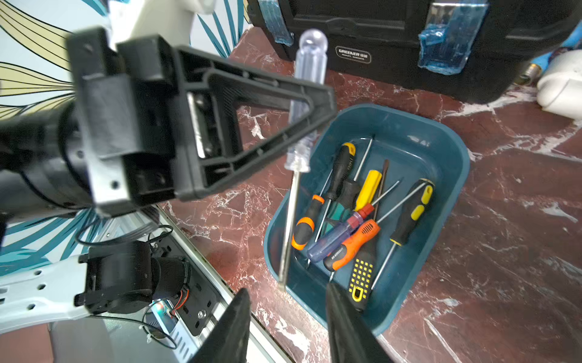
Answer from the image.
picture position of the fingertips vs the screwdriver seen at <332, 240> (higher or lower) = lower
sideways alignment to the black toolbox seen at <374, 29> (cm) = 10.7 right
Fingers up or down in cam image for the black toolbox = up
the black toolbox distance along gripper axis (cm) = 24.1
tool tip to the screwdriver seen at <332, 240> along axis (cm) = 13.6
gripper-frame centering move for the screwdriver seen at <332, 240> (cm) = 5.7 right / 9.2 down
